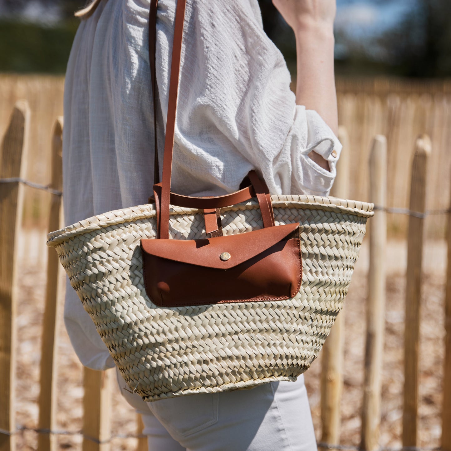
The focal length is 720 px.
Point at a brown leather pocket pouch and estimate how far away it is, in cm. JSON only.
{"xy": [223, 268], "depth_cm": 90.9}
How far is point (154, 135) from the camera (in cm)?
100.4
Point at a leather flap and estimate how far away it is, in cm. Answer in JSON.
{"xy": [218, 247], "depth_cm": 91.9}
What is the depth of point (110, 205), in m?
1.047
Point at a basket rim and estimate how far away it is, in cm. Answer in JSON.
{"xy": [178, 210], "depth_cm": 93.3}
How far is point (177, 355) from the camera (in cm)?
91.7
